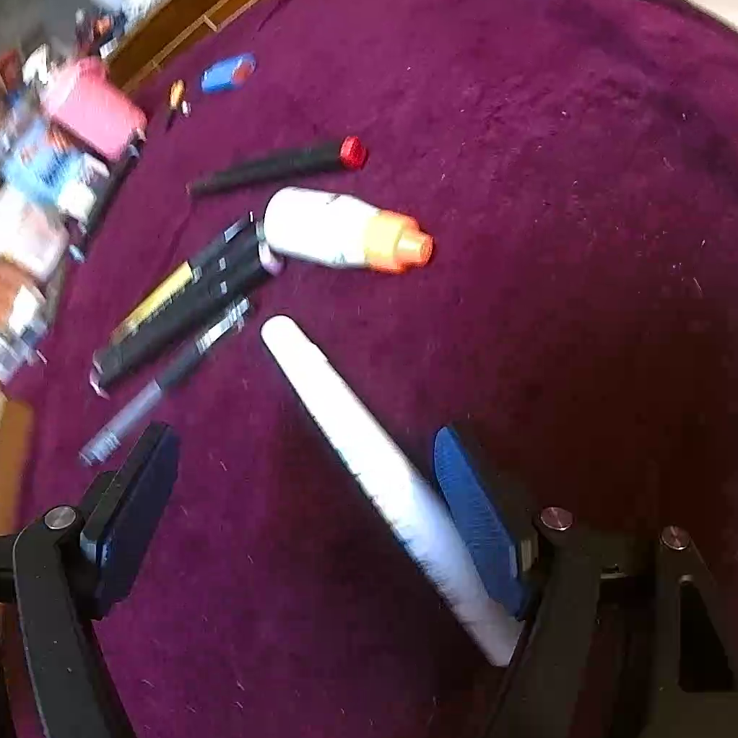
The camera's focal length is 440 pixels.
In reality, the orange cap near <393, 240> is 24 millimetres wide.
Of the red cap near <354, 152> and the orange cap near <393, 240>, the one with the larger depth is the red cap.
